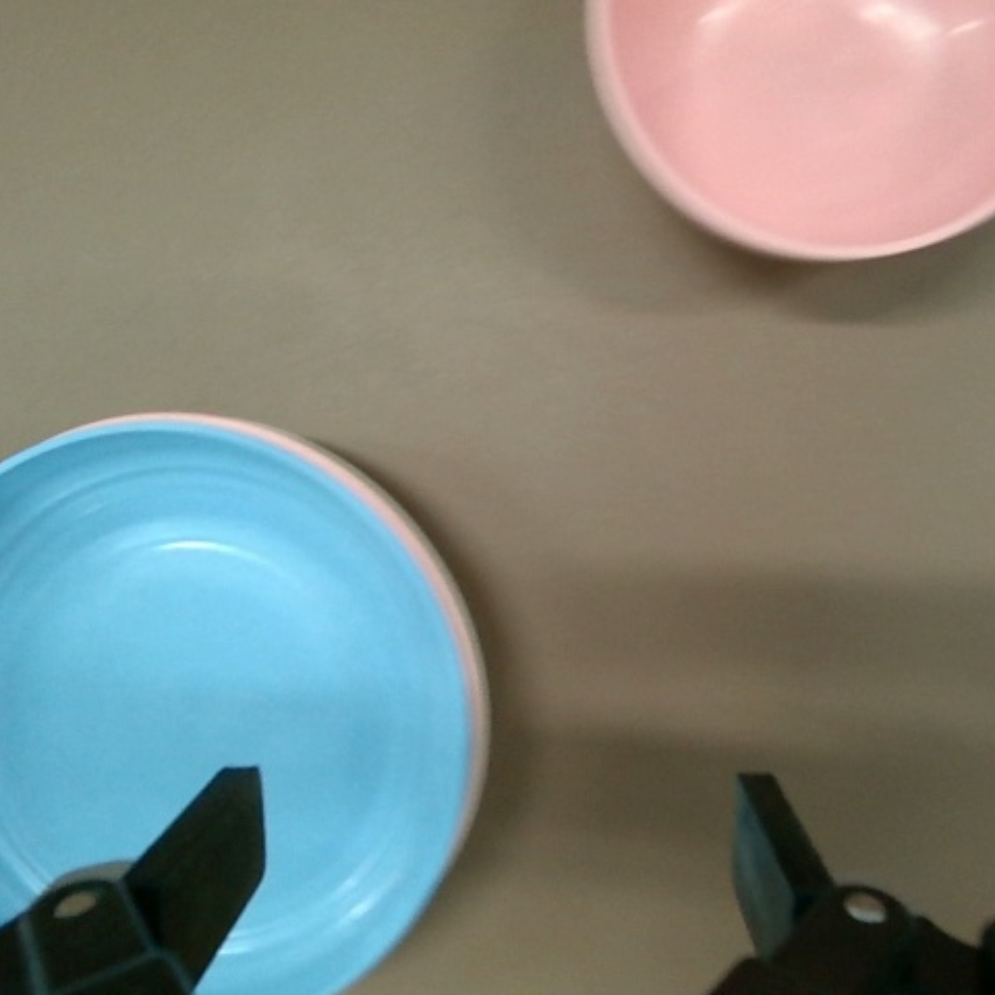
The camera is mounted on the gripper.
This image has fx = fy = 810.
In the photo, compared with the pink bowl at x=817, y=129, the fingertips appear lower.
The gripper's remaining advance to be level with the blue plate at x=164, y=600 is 0.122 m.
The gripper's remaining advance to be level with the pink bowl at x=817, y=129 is 0.104 m.
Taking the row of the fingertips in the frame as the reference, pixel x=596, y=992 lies below it.
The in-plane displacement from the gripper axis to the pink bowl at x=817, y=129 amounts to 0.093 m to the right and 0.165 m up.
